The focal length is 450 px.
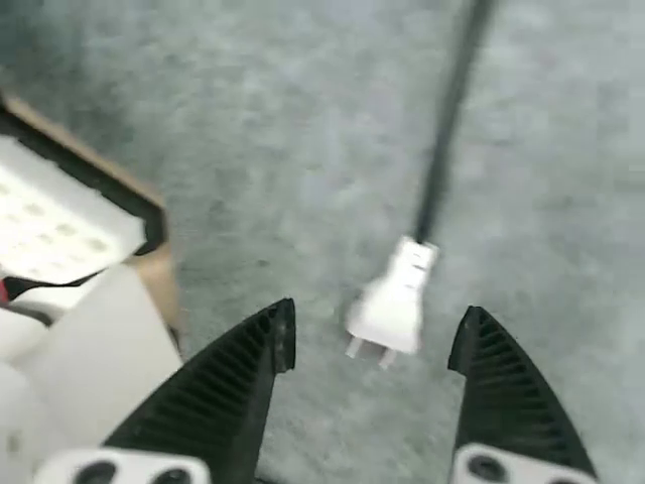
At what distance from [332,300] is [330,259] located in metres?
0.017

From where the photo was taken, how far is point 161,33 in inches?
5.00

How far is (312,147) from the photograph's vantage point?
137 mm

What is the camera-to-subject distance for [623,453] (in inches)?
6.99

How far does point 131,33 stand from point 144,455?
111 millimetres

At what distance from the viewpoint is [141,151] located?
14.5 centimetres

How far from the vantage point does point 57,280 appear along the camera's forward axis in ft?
0.486

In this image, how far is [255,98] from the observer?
13.2 cm

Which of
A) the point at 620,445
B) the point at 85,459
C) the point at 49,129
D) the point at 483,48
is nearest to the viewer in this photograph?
the point at 85,459

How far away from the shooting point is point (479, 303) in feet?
0.507

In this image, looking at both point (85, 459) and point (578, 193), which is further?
point (578, 193)

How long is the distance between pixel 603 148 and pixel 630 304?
0.180 ft

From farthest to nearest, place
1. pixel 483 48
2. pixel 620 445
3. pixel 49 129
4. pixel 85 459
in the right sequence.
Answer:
pixel 620 445 → pixel 49 129 → pixel 483 48 → pixel 85 459

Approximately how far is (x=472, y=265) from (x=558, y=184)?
3.6cm

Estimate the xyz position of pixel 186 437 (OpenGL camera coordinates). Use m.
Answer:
(-0.026, -0.035, -0.081)

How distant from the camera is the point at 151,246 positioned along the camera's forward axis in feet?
0.520

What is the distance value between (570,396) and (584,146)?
0.095m

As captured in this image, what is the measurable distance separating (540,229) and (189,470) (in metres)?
0.117

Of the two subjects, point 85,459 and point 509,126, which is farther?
point 509,126

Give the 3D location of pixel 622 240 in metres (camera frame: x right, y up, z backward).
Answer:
(0.088, 0.001, -0.138)

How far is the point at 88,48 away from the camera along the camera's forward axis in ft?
0.431

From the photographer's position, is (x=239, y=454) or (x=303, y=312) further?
(x=303, y=312)

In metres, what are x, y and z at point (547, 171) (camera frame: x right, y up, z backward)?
(0.062, 0.020, -0.131)
